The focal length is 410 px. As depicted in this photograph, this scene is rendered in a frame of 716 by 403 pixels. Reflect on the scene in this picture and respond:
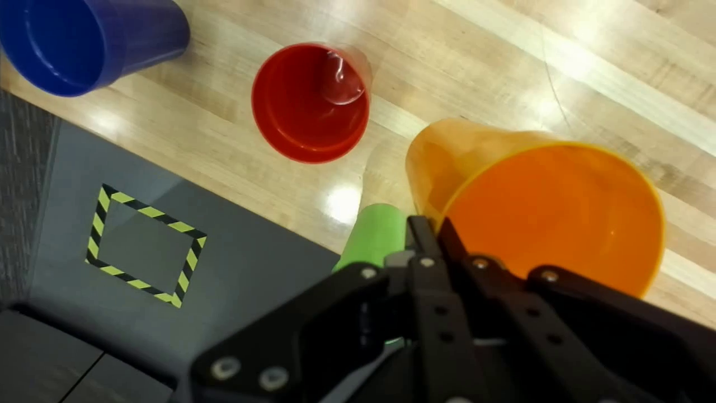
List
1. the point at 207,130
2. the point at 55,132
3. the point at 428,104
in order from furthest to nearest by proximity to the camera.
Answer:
the point at 55,132 > the point at 207,130 > the point at 428,104

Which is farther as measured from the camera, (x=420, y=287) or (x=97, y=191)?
(x=97, y=191)

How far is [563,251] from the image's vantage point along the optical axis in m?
0.204

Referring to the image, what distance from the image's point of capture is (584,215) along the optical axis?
0.653 feet

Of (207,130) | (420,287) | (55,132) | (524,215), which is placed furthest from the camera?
(55,132)

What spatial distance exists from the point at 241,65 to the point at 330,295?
39.8cm

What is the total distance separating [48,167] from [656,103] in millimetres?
2021

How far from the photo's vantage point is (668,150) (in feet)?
1.406

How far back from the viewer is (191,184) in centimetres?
163.3

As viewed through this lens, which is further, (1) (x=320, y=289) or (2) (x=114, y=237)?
(2) (x=114, y=237)

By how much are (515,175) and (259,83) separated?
0.197m

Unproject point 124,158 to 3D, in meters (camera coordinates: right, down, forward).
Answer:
(-0.924, -0.169, 1.621)

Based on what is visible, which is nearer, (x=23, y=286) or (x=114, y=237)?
(x=114, y=237)

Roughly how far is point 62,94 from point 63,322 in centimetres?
228.2

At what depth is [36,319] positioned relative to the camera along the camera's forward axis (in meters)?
2.086

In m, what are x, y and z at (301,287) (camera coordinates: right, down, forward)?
(-0.247, 0.375, 1.776)

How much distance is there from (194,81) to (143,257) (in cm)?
161.2

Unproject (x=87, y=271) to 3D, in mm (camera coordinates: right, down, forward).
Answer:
(-1258, 324, 1908)

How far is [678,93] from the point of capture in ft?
1.325

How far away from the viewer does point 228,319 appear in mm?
1909

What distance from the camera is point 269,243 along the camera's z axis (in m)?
1.700

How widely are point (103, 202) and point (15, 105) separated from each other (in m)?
0.472

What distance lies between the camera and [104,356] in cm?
211.6
